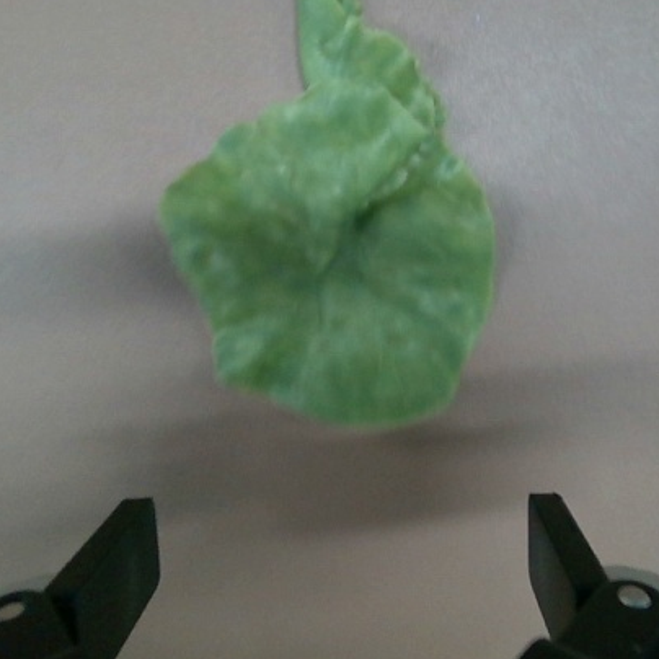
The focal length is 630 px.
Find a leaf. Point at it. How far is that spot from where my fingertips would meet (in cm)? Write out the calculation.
Where the fingertips would meet: at (343, 504), depth: about 16.4 cm
Leaf: at (333, 273), depth: about 21.2 cm
Forward = object depth - fingertip depth = 21.2 - 16.4 = 4.8 cm
Right of the fingertips: about -0.7 cm
Down from the fingertips: about -6.0 cm
Distance = sqrt(forward^2 + right^2 + down^2) = sqrt(4.8^2 + (-0.7)^2 + (-6.0)^2) = 7.7 cm
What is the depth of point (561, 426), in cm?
22.1
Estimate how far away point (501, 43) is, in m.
0.206
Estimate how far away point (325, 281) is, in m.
0.212
